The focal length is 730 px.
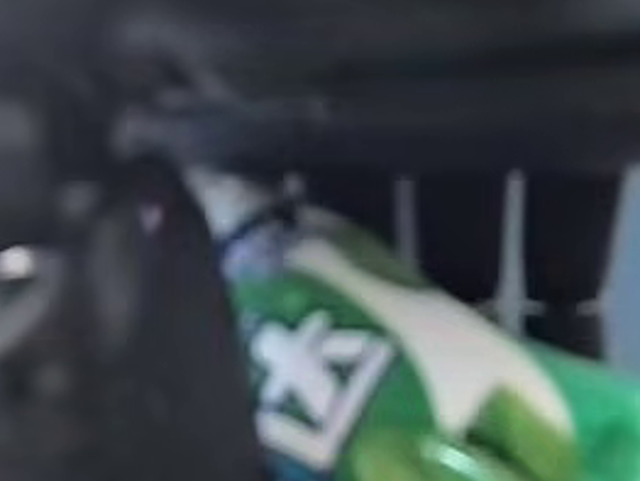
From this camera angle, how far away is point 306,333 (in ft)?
0.306

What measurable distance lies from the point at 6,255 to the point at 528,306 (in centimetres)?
8.4

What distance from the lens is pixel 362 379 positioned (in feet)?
0.293

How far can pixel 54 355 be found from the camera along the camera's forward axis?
0.195ft

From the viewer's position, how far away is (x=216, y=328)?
76mm

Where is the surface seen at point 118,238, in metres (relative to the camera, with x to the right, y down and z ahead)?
(-0.016, 0.000, 0.064)

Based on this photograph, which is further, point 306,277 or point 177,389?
point 306,277

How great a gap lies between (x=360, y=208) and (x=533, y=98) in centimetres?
5.3

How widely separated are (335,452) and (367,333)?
0.016 metres

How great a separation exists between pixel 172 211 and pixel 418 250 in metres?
0.058

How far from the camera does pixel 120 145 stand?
69mm

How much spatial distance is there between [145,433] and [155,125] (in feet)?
0.091

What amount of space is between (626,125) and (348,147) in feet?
0.090

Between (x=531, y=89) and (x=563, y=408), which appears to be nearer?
(x=531, y=89)

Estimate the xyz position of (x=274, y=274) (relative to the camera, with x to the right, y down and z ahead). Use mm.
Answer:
(-6, 5, 98)

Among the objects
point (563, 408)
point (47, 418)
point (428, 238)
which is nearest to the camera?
point (47, 418)

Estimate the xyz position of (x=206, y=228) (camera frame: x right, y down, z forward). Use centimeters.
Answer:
(-1.1, -0.1, 7.6)

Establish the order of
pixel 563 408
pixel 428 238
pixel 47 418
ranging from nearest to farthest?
pixel 47 418, pixel 563 408, pixel 428 238

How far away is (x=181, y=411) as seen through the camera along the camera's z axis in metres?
0.070

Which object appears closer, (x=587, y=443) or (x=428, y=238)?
(x=587, y=443)

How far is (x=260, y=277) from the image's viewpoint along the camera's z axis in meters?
0.098

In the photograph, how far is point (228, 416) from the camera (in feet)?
0.252

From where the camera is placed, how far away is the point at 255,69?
0.062 m
